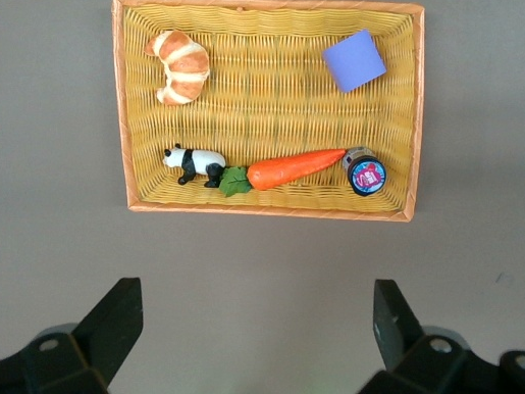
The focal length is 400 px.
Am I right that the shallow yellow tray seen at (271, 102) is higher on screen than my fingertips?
yes
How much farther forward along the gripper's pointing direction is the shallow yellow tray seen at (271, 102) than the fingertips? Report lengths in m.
about 0.418 m
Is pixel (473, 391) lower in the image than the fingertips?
yes
